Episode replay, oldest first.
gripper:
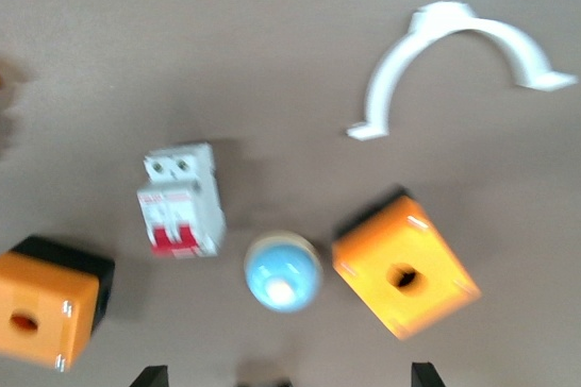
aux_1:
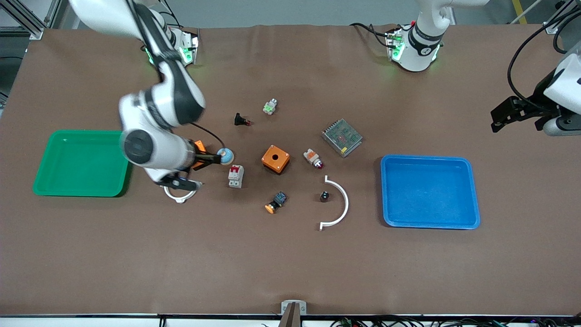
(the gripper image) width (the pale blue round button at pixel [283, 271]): 6.4 cm
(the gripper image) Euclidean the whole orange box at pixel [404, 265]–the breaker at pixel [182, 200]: 16.0 cm
